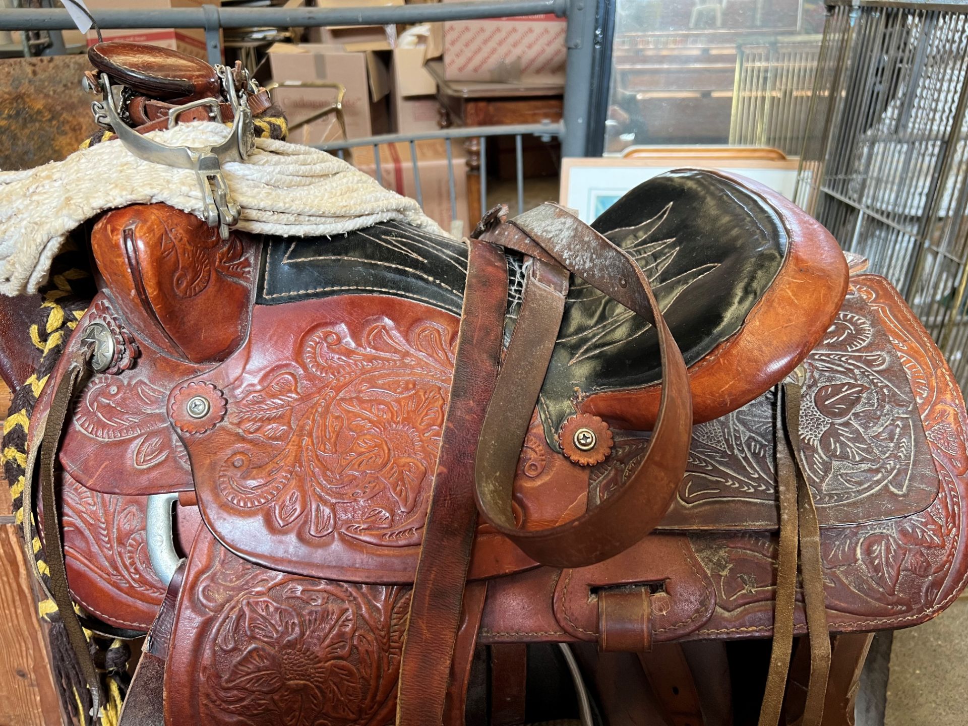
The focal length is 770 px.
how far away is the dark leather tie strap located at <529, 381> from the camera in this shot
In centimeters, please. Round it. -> 61 cm.
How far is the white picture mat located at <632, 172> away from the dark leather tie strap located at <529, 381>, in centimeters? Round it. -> My estimate is 78 cm.
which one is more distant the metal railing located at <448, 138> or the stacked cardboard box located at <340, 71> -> The stacked cardboard box, it's more distant.
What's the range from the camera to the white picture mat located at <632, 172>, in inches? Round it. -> Roughly 51 in.
